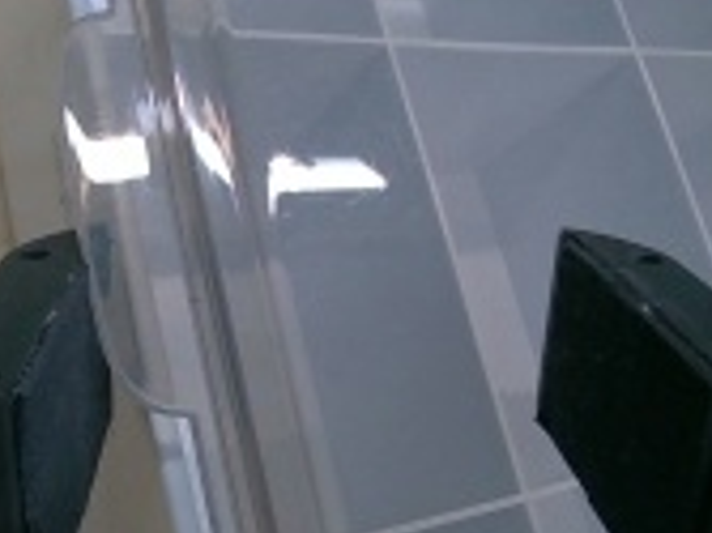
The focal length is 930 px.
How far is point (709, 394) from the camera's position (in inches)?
2.97

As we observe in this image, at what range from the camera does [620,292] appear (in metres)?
0.088

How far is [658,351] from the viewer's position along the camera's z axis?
0.082 meters

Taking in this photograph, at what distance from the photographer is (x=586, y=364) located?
3.73 inches

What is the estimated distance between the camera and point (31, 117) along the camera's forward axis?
15.3 cm

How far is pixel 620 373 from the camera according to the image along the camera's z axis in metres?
0.089

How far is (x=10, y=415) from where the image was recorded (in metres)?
0.068

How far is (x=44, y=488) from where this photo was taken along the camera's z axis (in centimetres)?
7.4

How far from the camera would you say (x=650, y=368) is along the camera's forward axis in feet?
0.276
